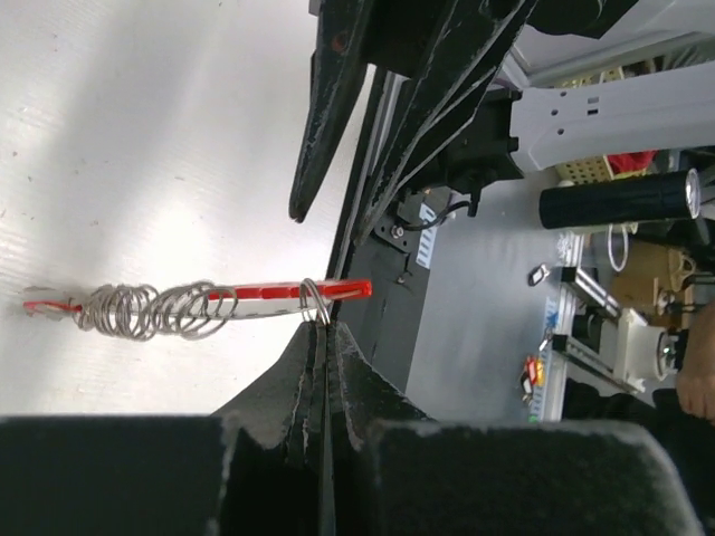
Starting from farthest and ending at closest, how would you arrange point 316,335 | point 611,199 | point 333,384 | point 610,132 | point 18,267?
point 611,199, point 610,132, point 18,267, point 316,335, point 333,384

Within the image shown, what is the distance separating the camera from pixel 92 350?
0.32 metres

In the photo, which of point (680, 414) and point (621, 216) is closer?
point (621, 216)

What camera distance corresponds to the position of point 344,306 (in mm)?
494

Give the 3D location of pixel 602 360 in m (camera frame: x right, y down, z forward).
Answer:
(0.485, 0.183, 0.980)

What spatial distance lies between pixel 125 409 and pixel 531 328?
0.63m

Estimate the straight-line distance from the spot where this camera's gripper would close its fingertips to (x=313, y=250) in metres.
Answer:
0.32

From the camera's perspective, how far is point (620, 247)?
0.82m

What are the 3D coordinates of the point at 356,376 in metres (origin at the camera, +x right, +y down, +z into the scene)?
(0.000, 0.022, 0.096)

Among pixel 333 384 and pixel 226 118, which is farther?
pixel 226 118

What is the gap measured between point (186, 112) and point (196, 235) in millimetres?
96

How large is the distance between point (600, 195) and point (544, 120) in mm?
376

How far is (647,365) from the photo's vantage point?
3.338 ft

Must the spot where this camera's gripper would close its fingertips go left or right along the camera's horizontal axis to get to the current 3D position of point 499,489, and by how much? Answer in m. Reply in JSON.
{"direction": "right", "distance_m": 0.018}

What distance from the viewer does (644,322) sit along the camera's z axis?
41.35 inches

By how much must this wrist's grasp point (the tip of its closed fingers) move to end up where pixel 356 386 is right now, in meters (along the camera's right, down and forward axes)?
(0.009, 0.003, -0.057)

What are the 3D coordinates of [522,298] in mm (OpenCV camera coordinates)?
(256, 48, 769)

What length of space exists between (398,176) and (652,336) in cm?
106.3

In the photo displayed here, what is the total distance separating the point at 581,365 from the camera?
0.92 meters

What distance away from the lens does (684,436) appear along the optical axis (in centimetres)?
91.7

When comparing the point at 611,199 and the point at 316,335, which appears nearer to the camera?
the point at 316,335

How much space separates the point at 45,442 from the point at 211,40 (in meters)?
0.42

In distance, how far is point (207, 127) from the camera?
0.39m

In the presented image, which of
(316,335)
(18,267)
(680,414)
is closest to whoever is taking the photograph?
(316,335)

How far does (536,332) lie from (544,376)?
0.269 feet

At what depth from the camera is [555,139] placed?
43.2 centimetres

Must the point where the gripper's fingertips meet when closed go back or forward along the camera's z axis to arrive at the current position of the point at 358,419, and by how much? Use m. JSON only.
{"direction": "back", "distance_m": 0.075}
